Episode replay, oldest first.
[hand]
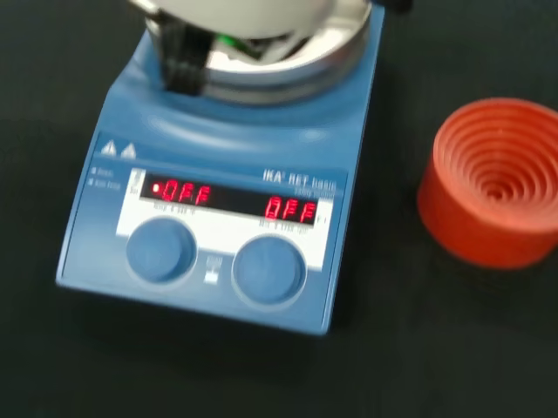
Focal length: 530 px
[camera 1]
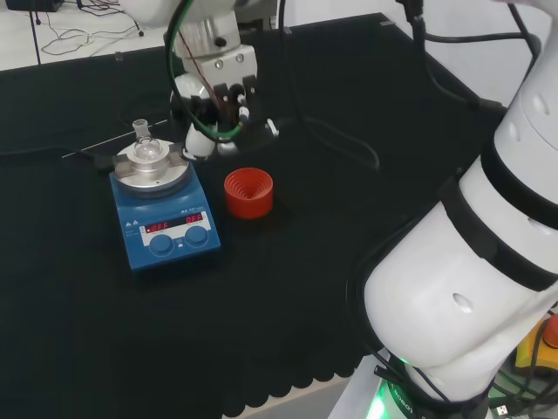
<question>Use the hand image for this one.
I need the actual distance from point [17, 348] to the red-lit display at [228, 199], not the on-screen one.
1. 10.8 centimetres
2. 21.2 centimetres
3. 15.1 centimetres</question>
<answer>3</answer>
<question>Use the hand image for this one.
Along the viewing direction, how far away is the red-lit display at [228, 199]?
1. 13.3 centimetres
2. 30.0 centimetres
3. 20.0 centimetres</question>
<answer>2</answer>
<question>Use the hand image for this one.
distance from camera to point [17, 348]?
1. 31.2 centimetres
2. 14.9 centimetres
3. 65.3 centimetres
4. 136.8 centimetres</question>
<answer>1</answer>
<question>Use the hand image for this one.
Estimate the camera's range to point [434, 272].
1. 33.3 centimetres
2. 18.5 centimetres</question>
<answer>1</answer>
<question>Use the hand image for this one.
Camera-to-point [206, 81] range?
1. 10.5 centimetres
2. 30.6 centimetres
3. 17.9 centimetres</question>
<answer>2</answer>
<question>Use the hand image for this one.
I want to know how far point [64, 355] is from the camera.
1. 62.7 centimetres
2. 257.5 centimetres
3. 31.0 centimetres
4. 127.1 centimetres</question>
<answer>3</answer>
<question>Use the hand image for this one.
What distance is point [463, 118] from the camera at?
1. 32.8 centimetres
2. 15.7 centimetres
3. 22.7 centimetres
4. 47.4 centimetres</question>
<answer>1</answer>
